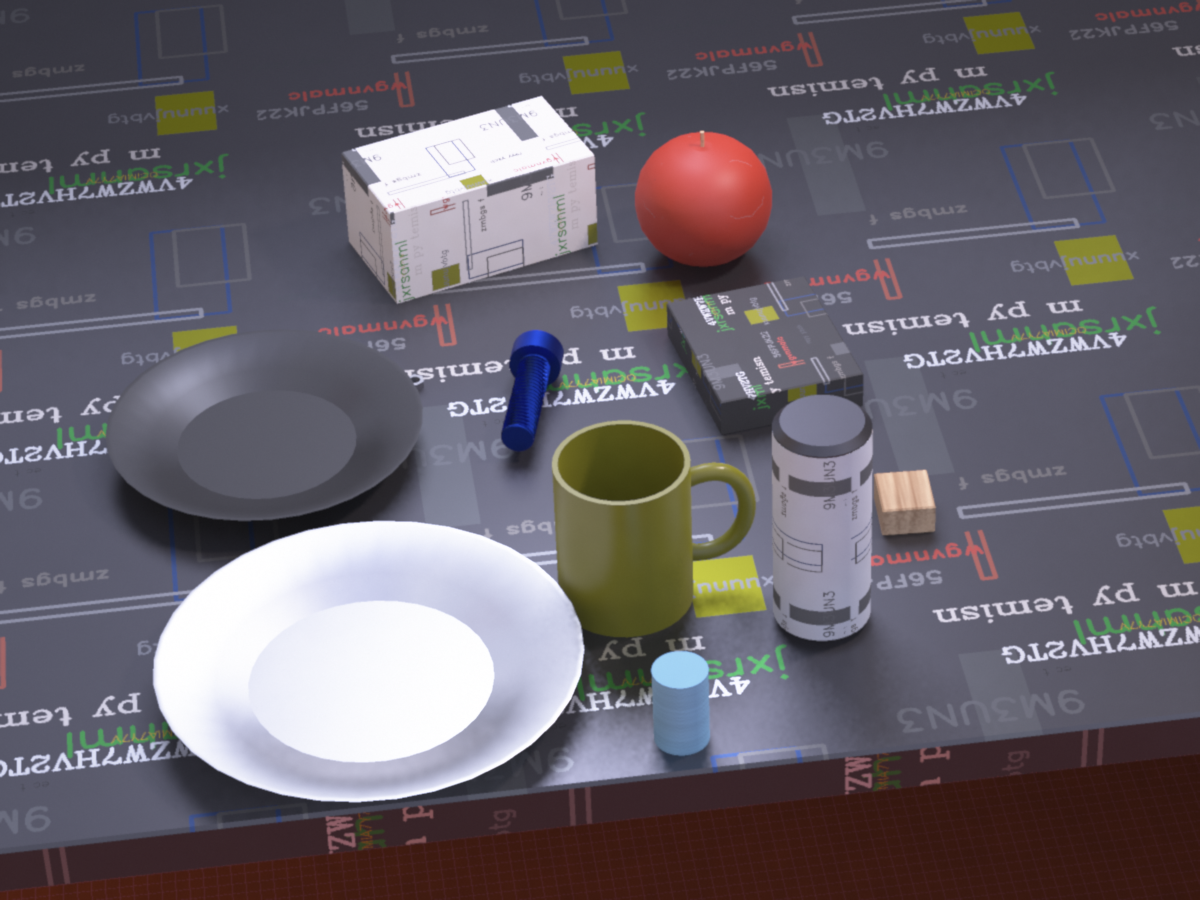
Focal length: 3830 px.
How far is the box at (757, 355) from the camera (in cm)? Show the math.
True size ≈ 9.3 cm
Edges: (687, 370), (841, 338)
Size in the image = √((841 − 687)² + (370 − 338)²) = 157 px
Depth = focal length × true size / size in the image = 3830 × 9.3 / 157 = 226.9 cm
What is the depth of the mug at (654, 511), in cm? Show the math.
True size ≈ 11.2 cm
Edges: (650, 424), (661, 629)
Size in the image = √((661 − 650)² + (629 − 424)²) = 205 px
Depth = focal length × true size / size in the image = 3830 × 11.2 / 205 = 209.2 cm
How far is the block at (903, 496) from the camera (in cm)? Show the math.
True size ≈ 3.6 cm
Edges: (902, 472), (907, 533)
Size in the image = √((907 − 902)² + (533 − 472)²) = 61 px
Depth = focal length × true size / size in the image = 3830 × 3.6 / 61 = 226.0 cm
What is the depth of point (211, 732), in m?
2.011
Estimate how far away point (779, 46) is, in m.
2.567
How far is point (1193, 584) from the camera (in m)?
2.105
